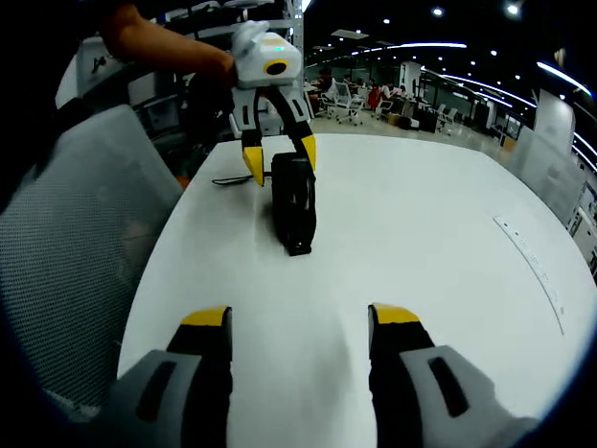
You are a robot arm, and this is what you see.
pixel [216, 234]-the tape measure at pixel [294, 208] closer to camera: The tape measure at pixel [294, 208]
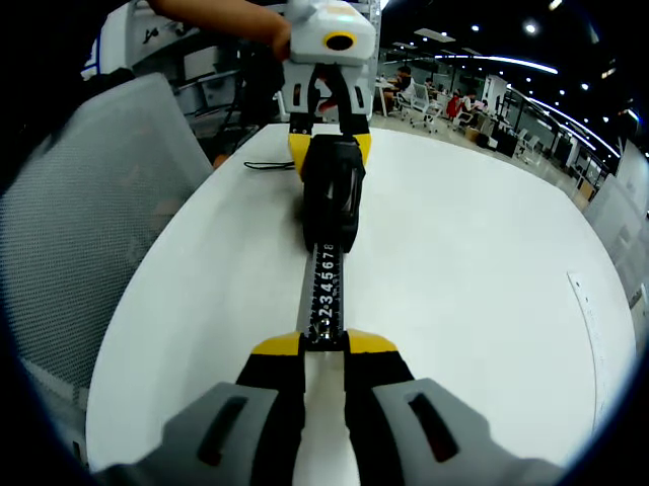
pixel [350, 265]-the blade at pixel [325, 288] closer to camera: The blade at pixel [325, 288]
